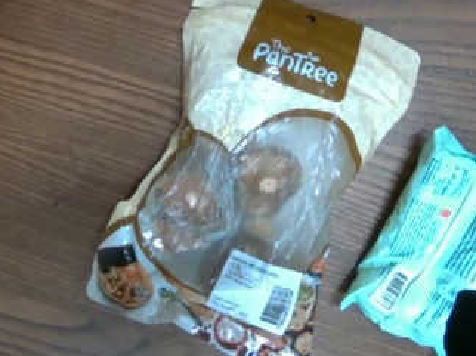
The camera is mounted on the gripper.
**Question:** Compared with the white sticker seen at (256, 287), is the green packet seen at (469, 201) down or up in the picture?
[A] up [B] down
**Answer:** [A]

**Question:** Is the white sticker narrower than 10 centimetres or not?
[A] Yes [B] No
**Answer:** [A]

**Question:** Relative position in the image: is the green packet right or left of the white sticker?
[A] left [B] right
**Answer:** [B]

